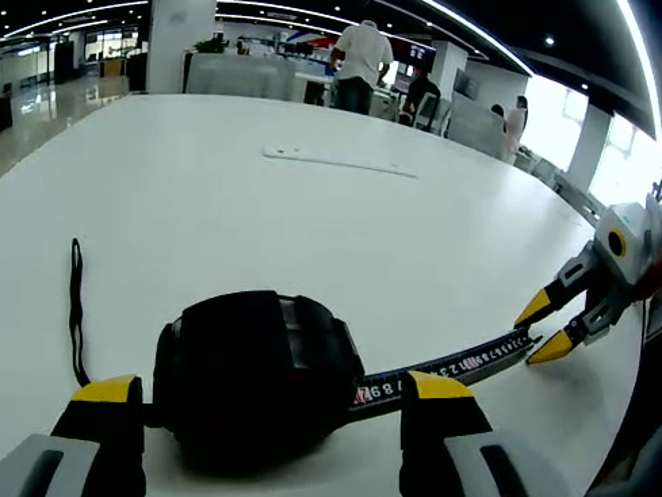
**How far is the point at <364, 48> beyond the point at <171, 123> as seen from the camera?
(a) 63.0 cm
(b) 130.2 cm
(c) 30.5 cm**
(b)

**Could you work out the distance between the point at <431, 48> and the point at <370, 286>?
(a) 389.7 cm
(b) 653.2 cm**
(b)

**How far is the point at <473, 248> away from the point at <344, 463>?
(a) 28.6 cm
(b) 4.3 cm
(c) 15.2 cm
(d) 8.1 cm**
(a)

